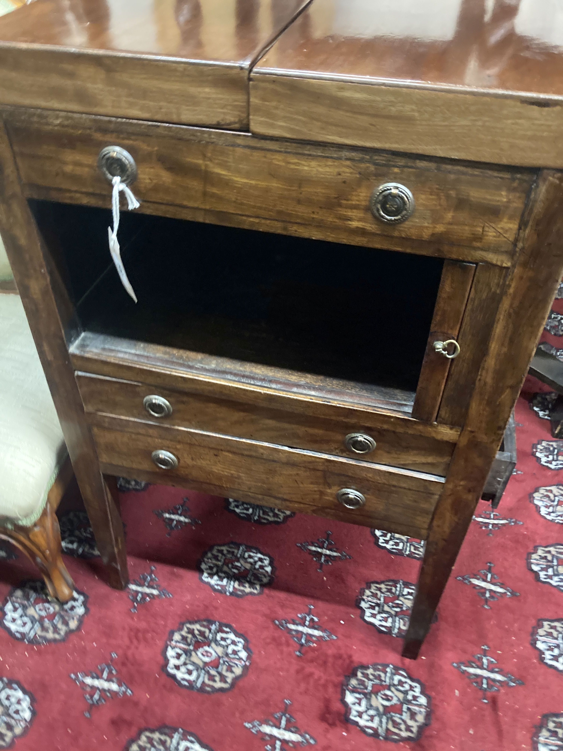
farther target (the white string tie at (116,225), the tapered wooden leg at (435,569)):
the tapered wooden leg
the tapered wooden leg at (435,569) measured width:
3.7 cm
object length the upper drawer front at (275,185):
49.8 cm
